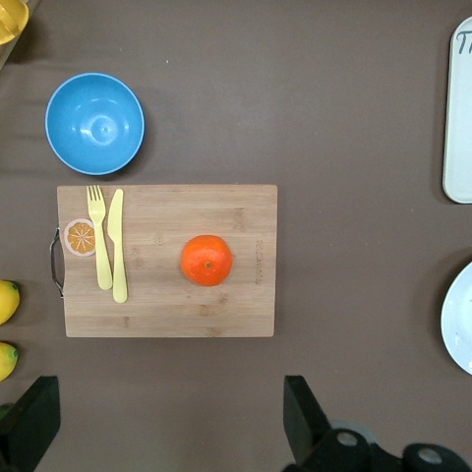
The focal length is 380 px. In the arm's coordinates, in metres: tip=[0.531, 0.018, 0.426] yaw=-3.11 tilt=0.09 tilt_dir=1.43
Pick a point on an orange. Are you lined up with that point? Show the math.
Orange: pixel (206, 256)
Spot straight below the gripper: (194, 231)
Gap right in the image: about 0.016 m
Gap up in the image: about -0.025 m
Image right, in the arm's axes = (cos(yaw), sin(yaw)) = (cos(-3.11), sin(-3.11)) = (-1.000, -0.032)
Image up, in the arm's axes = (-sin(yaw), cos(yaw)) = (0.032, -1.000)
Move = gap right * image right + gap up * image up = 0.016 * (-1.000, -0.032) + (-0.025) * (0.032, -1.000) = (-0.017, 0.024) m
Goal = tip + move = (0.531, 0.018) + (-0.017, 0.024) = (0.514, 0.042) m
Length of the move = sqrt((-0.017)^2 + 0.024^2) = 0.029 m
Lined up (within 0.02 m)? 0.029 >= 0.02, so no
